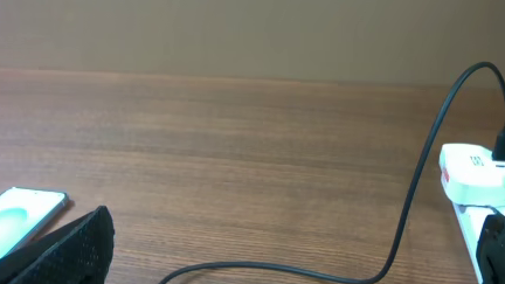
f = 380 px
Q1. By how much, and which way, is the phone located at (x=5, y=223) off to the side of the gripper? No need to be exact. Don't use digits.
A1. twenty-six centimetres to the left

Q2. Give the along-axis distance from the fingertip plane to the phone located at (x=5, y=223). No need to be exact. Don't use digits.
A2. eighteen centimetres

